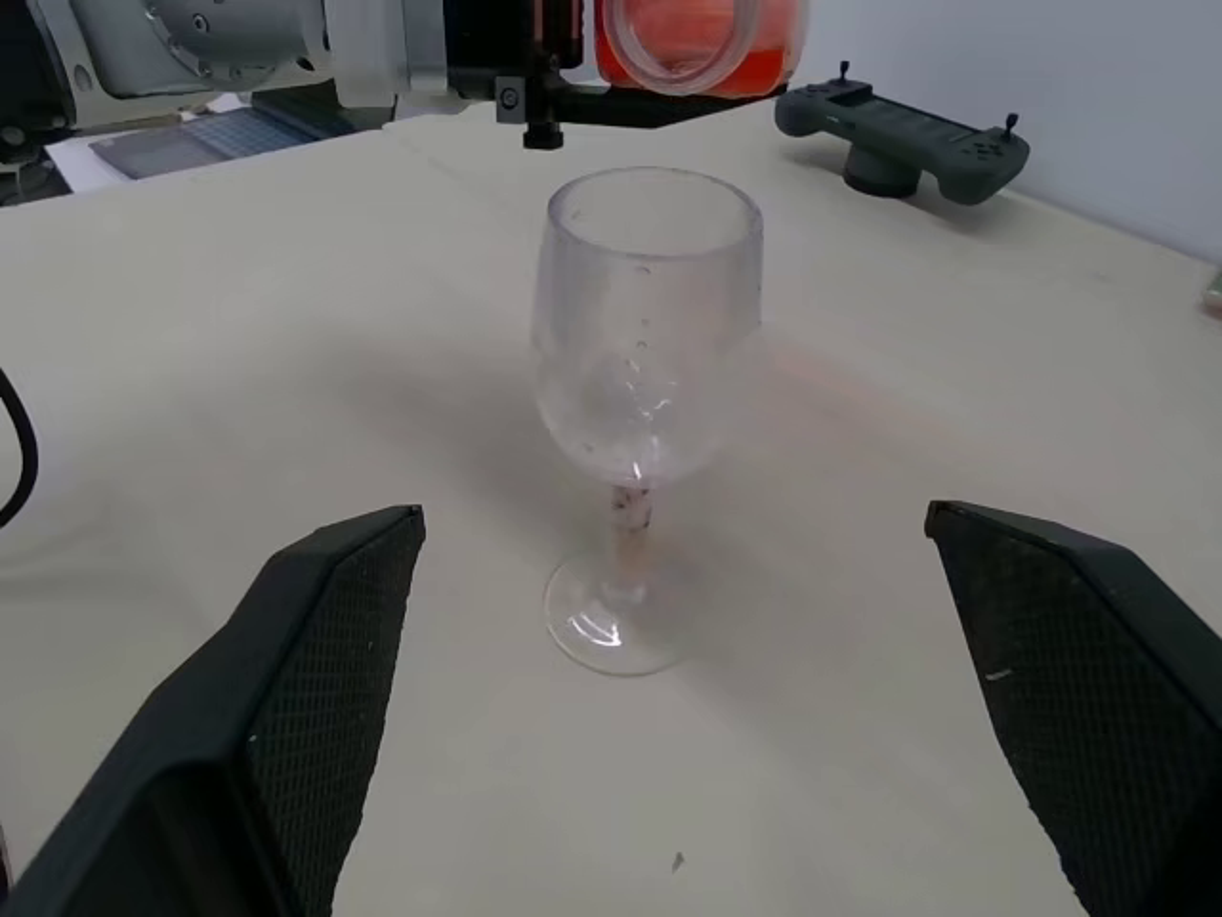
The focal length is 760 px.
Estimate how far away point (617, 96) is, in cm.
22.9
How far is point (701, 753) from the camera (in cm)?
26.6
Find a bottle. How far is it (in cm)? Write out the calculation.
Position in the image: (732, 48)
Edges: (596, 48), (800, 48)
Size in the image = 800 - 596 = 204 px
Actual size ~ 5.9 cm
Distance = focal length * actual size / size in the image = 760 * 5.9 / 204 = 22.0 cm
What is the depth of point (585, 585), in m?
0.32
